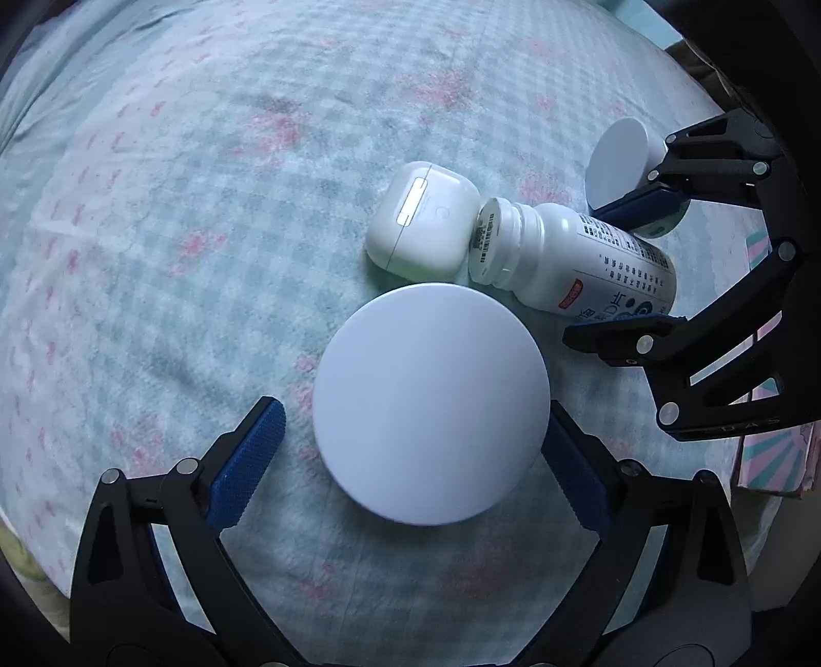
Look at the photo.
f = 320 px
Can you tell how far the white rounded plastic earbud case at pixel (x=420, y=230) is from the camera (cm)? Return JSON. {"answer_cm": 12.6}
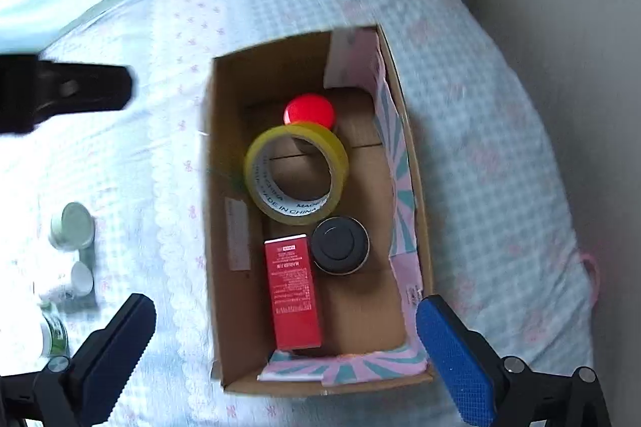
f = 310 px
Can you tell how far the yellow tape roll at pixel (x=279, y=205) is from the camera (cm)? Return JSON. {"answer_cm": 30.3}
